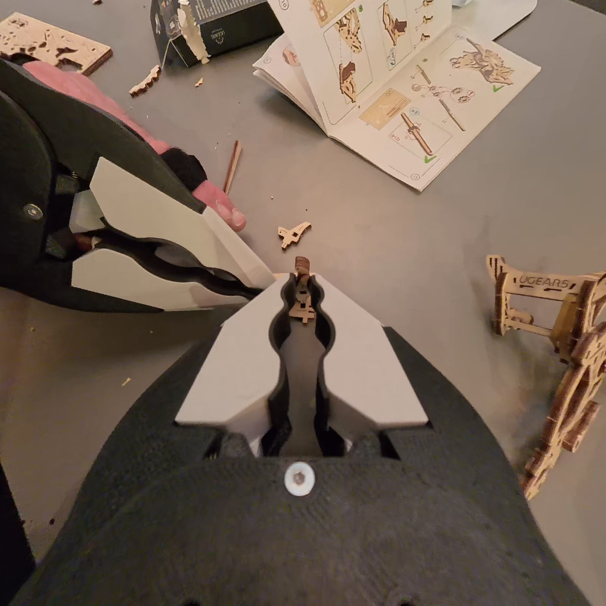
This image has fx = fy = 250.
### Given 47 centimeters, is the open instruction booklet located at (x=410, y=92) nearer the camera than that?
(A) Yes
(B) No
(A) Yes

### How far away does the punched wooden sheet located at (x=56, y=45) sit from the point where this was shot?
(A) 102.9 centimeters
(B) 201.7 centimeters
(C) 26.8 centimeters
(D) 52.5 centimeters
(C) 26.8 centimeters

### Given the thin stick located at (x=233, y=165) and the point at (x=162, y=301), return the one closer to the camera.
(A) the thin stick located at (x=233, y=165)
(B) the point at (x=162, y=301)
(B) the point at (x=162, y=301)

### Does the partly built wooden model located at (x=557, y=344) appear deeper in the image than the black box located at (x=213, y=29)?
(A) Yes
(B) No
(B) No

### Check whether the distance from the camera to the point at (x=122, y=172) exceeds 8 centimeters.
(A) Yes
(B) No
(A) Yes

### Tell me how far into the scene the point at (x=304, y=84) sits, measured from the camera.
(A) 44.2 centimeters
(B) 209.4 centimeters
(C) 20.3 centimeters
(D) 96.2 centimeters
(C) 20.3 centimeters

